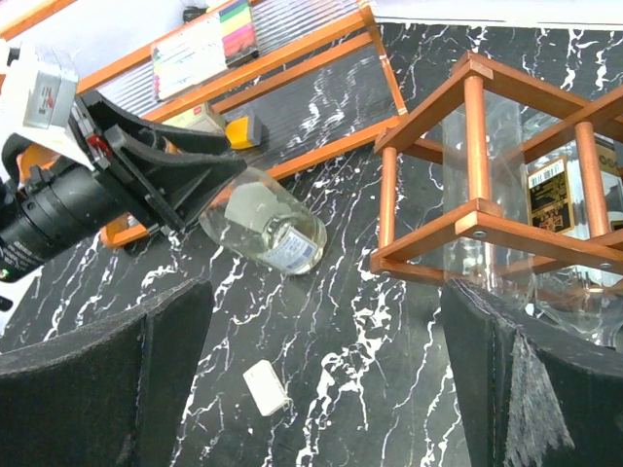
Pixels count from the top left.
The z-distance from the camera to the spot at pixel [354, 238] is 53 centimeters.
The spot at pixel [199, 144] appears at a camera distance of 39 centimeters.
In this photo, of the spot at pixel [159, 183] and the spot at pixel [406, 241], the more distant one is the spot at pixel [159, 183].
The depth of the spot at pixel [583, 45] is 49 centimeters.
